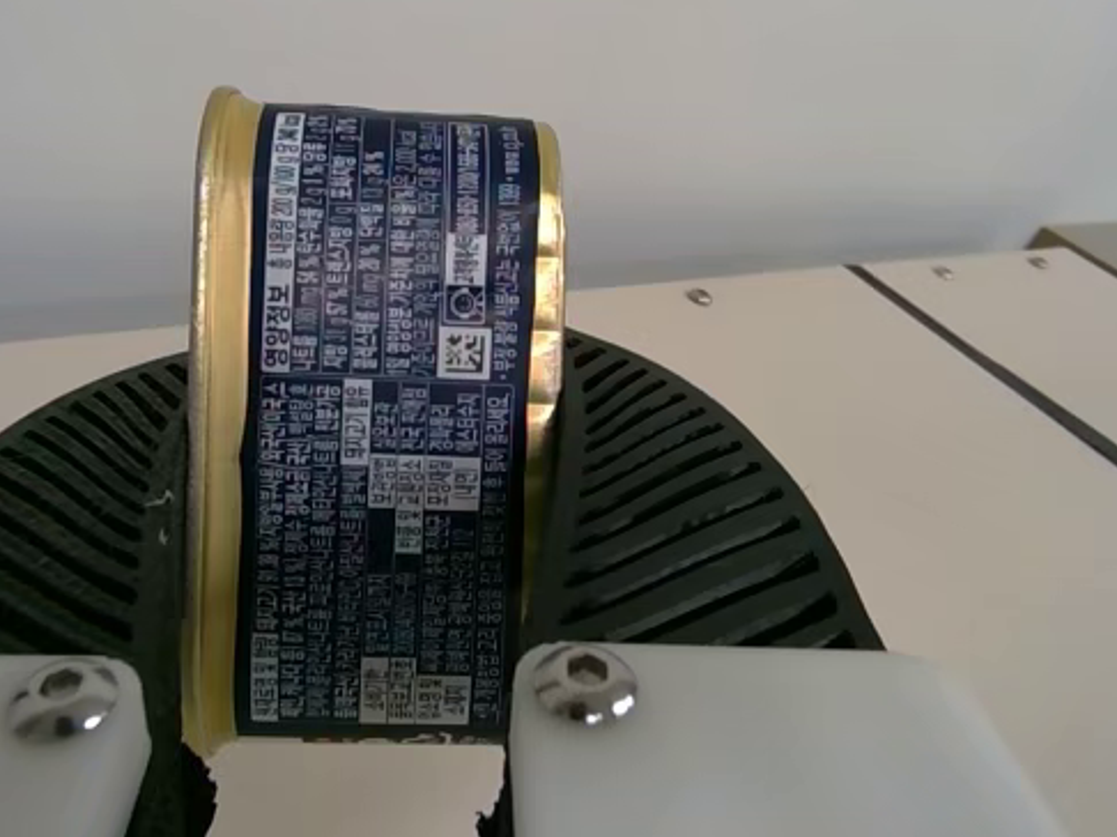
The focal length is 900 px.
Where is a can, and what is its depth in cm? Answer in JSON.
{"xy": [378, 251], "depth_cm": 11.0}
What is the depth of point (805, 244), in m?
0.655
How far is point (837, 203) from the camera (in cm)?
64.5
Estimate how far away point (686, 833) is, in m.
0.057
